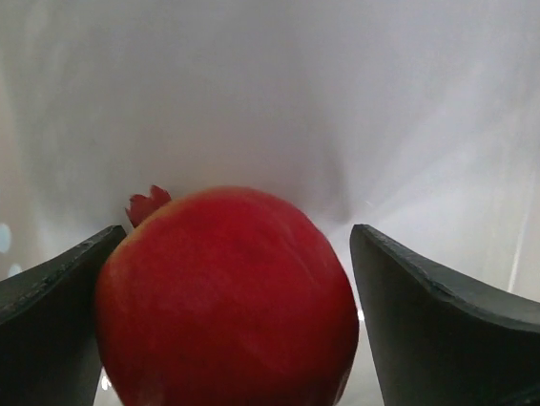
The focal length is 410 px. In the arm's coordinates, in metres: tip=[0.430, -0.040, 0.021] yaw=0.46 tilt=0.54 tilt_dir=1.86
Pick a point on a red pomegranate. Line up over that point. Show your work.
Red pomegranate: pixel (226, 300)
Where the gripper would land: (237, 238)
Offset right in the image ≈ -0.007 m
Offset up in the image ≈ 0.008 m (as if seen from straight overhead; perspective puts the point's pixel below the landing spot)
Image right, in the arm's axes = (cos(yaw), sin(yaw)) = (cos(0.46), sin(0.46)) = (0.896, 0.444)
Image up, in the arm's axes = (-sin(yaw), cos(yaw)) = (-0.444, 0.896)
Move = offset right × image right + offset up × image up = -0.007 × (0.896, 0.444) + 0.008 × (-0.444, 0.896) = (-0.010, 0.004) m
Target = tip + move = (0.430, -0.040) + (-0.010, 0.004) = (0.420, -0.036) m
Distance to move = √((-0.010)² + 0.004²) = 0.011 m
Lined up before the move (within 0.02 m)? 0.011 < 0.02, so yes
